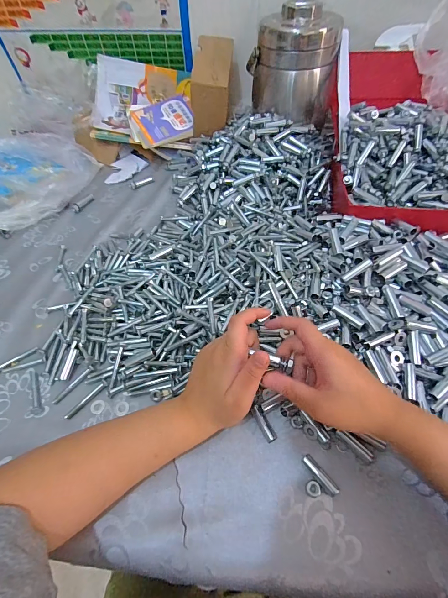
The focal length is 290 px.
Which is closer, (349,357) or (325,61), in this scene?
(349,357)

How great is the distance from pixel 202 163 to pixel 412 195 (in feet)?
1.232

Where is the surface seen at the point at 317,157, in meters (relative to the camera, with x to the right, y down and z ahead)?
(0.176, -0.266, 0.550)

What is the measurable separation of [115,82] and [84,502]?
80.5 centimetres

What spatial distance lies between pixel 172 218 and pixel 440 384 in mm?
460

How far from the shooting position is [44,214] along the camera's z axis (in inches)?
21.85

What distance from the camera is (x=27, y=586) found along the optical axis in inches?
7.54

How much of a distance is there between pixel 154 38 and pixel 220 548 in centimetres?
92.9

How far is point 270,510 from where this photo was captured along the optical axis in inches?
10.79

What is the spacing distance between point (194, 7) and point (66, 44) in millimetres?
318

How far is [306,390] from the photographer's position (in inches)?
9.95

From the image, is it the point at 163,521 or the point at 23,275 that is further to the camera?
the point at 23,275

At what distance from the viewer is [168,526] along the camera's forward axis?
0.269 m

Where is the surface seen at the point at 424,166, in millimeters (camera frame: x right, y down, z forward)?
(316, -208, 460)

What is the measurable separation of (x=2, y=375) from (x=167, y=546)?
0.282 meters

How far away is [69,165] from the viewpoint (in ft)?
2.081

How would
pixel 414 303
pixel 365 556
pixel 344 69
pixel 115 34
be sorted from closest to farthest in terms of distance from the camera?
pixel 365 556
pixel 414 303
pixel 344 69
pixel 115 34

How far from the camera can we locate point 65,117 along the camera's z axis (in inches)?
27.82

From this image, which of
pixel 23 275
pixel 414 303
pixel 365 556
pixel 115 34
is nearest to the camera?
pixel 365 556

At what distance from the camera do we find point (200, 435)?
0.280 metres

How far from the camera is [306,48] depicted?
519 millimetres

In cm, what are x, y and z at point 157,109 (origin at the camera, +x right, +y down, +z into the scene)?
(-14.4, -41.0, 63.4)
